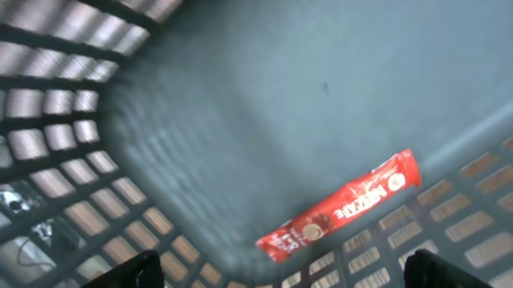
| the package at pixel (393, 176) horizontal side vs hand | Right |
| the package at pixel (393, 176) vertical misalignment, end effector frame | 1.6 in down |
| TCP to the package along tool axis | 5.4 in |
